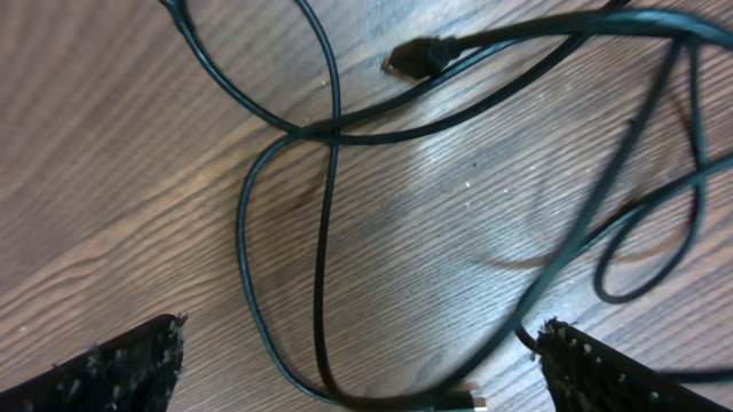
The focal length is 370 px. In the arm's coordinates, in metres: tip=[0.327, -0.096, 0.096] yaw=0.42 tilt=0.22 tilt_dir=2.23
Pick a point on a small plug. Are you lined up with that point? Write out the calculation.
Small plug: at (418, 58)
Going straight down, the gripper lands at: (377, 224)
Gap right in the image ≈ 0.018 m
Gap up in the image ≈ 0.082 m
Image right, in the arm's axes = (cos(yaw), sin(yaw)) = (cos(0.42), sin(0.42)) = (0.913, 0.408)
Image up, in the arm's axes = (-sin(yaw), cos(yaw)) = (-0.408, 0.913)
Move = gap right × image right + gap up × image up = 0.018 × (0.913, 0.408) + 0.082 × (-0.408, 0.913) = (-0.017, 0.082) m
New position = tip + move = (0.327, -0.096) + (-0.017, 0.082) = (0.310, -0.014) m
Length of the move = √((-0.017)² + 0.082²) = 0.084 m
Lined up (within 0.02 m)? 0.084 ≥ 0.02, so no
